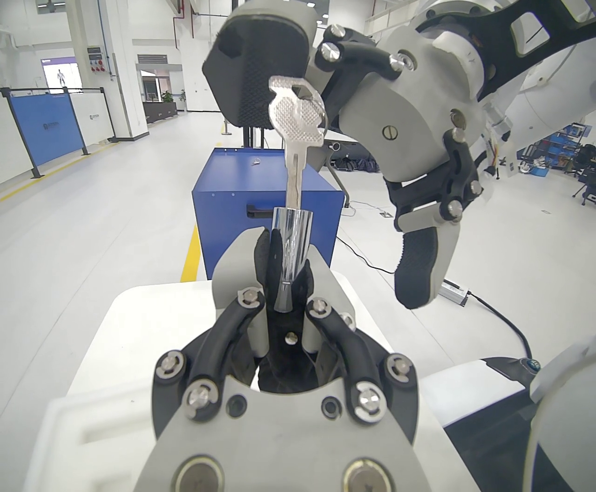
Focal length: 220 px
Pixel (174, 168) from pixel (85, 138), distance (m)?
Somewhere around 2.298 metres.

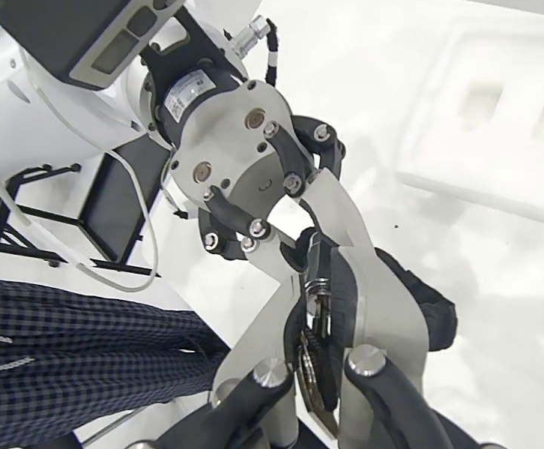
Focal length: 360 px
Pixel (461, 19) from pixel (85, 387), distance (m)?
Somewhere around 0.985 metres.

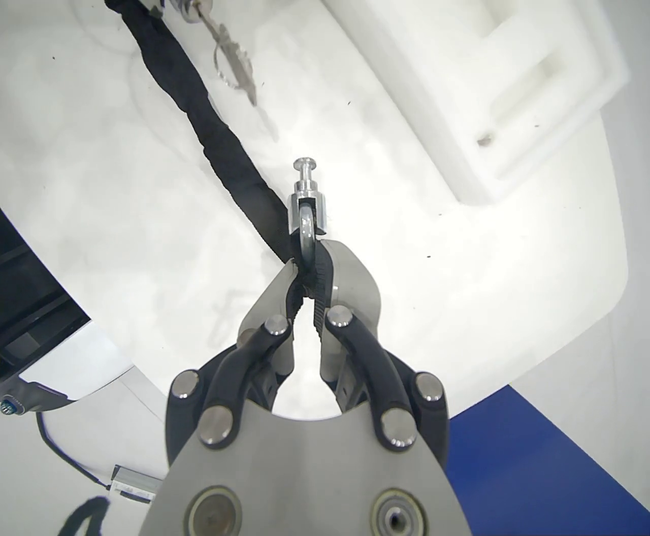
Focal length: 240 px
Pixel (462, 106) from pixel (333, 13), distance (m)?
Somewhere around 0.136 metres.

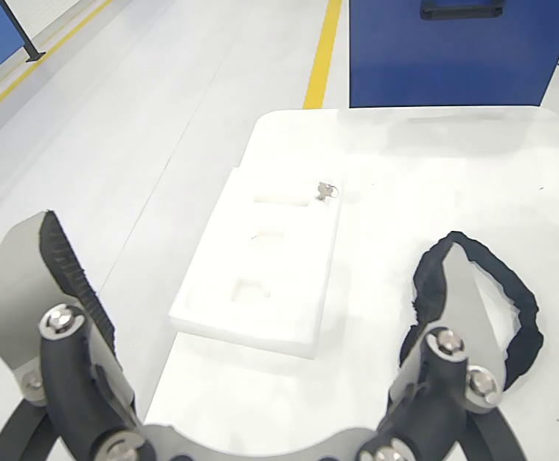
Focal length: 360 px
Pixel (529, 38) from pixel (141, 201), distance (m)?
Somewhere around 1.432 metres.

